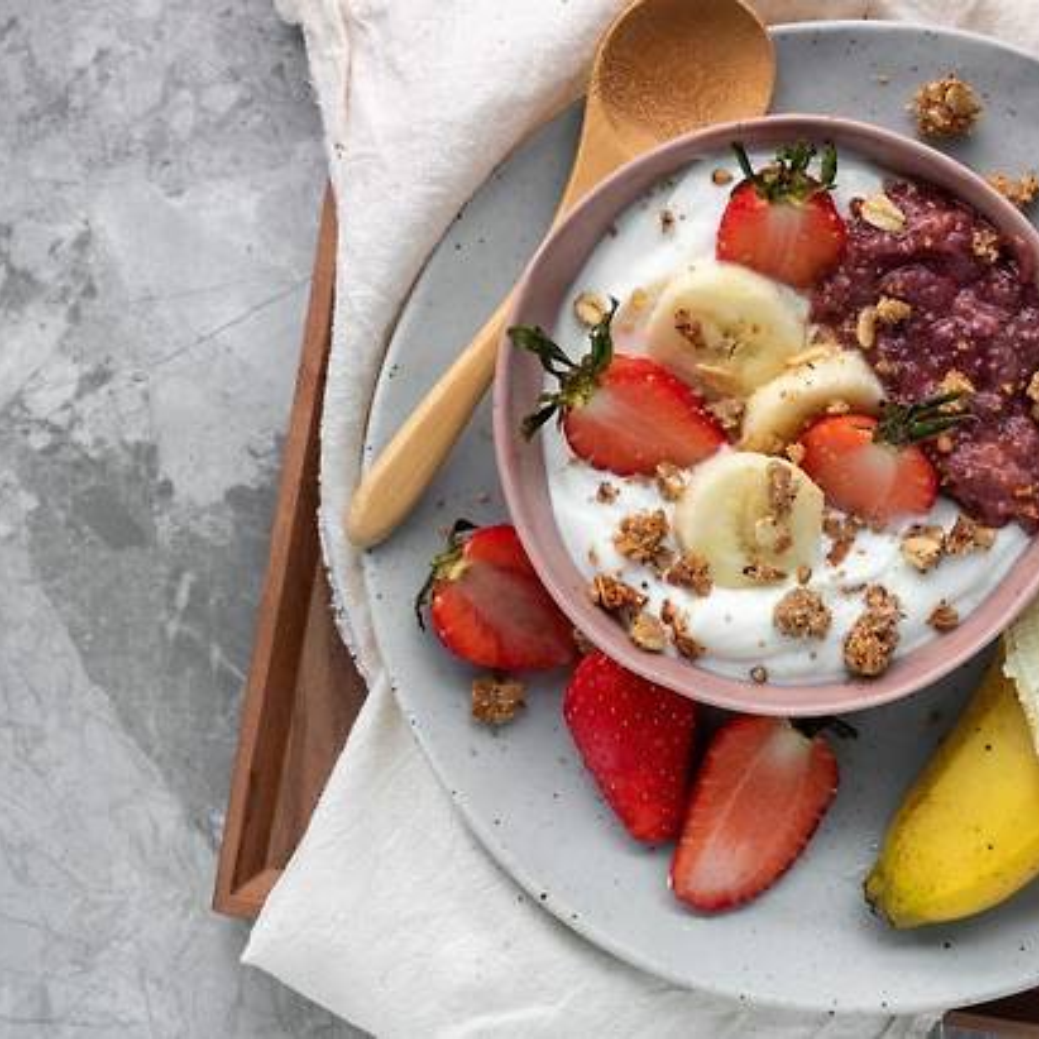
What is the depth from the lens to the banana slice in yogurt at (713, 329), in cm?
52.5
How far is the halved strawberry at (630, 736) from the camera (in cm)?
55.5
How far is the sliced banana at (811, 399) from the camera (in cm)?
52.5
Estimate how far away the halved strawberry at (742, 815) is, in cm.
55.9
